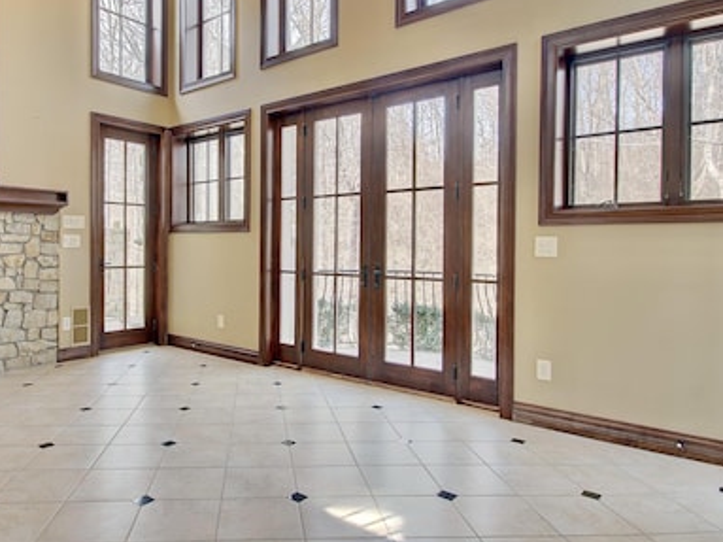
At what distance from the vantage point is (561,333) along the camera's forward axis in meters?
3.81

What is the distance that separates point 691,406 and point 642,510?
0.94 m

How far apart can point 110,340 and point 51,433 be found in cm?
251

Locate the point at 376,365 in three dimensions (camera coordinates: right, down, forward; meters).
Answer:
(0.10, 0.82, 4.80)

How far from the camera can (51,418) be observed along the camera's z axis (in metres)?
3.51

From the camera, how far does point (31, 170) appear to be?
187 inches

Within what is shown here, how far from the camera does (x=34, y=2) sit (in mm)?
4712

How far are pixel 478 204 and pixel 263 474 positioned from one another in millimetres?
2515

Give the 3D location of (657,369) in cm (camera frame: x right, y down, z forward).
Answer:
(172, 58, 352)

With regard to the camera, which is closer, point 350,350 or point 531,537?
point 531,537

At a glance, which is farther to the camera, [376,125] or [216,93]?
[216,93]

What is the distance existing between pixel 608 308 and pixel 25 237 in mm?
4939

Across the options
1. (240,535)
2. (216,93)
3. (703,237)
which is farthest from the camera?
(216,93)

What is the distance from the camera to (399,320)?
15.3 feet

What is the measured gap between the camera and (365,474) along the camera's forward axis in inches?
116

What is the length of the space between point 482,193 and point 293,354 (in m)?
2.39

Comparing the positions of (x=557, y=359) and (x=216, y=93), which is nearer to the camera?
(x=557, y=359)

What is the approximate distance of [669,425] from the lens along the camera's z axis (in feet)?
11.5

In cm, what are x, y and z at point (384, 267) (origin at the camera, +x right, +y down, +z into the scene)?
(16, -4, 471)

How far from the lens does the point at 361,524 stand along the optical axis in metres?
2.45

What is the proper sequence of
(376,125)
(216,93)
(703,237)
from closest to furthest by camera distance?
1. (703,237)
2. (376,125)
3. (216,93)

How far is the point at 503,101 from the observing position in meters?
4.00

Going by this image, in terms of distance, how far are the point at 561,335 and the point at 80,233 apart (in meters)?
4.52
